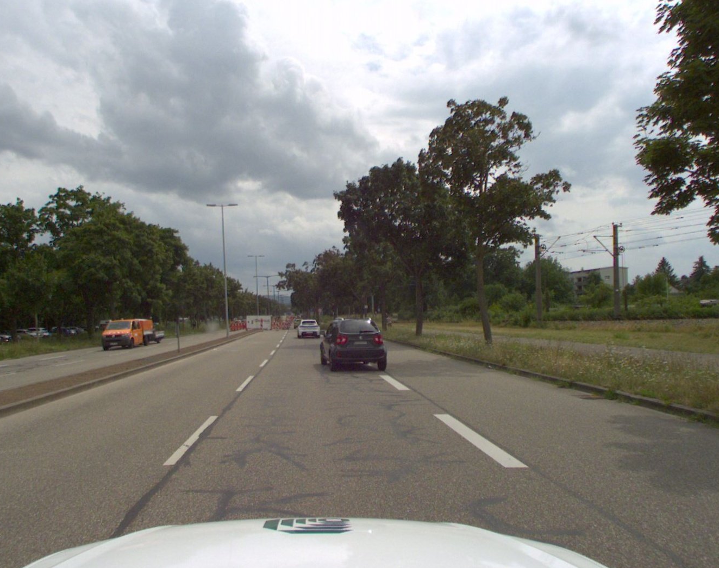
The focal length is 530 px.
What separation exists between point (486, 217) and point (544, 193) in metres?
2.02

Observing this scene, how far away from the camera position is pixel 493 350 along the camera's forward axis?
59.2ft

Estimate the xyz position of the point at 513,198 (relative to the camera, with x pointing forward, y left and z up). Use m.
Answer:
(17.99, -4.86, 2.67)

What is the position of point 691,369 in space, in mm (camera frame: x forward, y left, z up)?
(10582, -6103, -1623)

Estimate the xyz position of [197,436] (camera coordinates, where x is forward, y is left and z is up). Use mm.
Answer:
(6607, 2156, -1981)

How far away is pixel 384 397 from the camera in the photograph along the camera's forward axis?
32.7 ft

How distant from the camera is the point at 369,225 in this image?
31567 mm

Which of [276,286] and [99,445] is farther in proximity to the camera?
[276,286]

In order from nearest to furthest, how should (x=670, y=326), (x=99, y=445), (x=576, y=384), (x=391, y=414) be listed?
(x=99, y=445)
(x=391, y=414)
(x=576, y=384)
(x=670, y=326)

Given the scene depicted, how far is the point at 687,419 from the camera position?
8.02 metres

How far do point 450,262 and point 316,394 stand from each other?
23.4 m

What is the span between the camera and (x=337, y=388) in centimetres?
1137

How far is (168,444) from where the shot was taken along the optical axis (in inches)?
240

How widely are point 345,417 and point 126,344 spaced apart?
28604 millimetres

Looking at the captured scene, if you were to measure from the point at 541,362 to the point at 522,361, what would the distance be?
1270 millimetres

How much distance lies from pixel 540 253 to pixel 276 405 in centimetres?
3929

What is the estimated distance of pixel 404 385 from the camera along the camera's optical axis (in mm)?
12086

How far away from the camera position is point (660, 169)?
1006cm

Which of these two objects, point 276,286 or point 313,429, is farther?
point 276,286

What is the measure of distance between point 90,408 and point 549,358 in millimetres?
11206

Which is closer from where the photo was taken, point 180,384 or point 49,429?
point 49,429

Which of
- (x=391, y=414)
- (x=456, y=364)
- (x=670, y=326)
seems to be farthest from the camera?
(x=670, y=326)

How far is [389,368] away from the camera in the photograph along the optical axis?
15.0 meters
